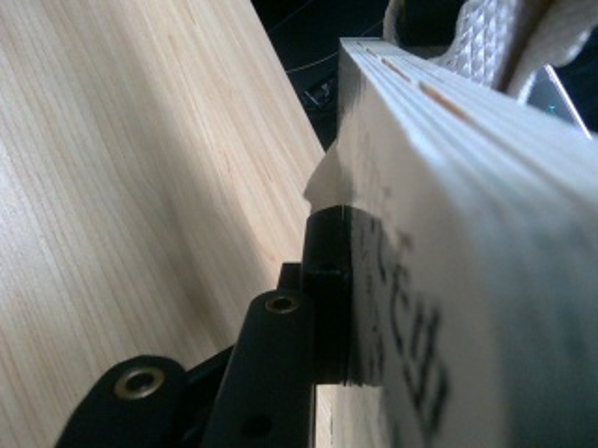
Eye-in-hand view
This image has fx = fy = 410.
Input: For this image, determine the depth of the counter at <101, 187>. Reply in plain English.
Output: The counter at <101, 187> appears at a camera distance of 224 millimetres.
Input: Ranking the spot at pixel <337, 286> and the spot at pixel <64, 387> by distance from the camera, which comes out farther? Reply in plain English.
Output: Comparing the spot at pixel <337, 286> with the spot at pixel <64, 387>, the object at greater depth is the spot at pixel <64, 387>.
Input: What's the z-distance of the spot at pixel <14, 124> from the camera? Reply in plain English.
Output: From the lens, the spot at pixel <14, 124> is about 198 millimetres away.
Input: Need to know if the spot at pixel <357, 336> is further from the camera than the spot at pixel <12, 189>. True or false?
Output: False
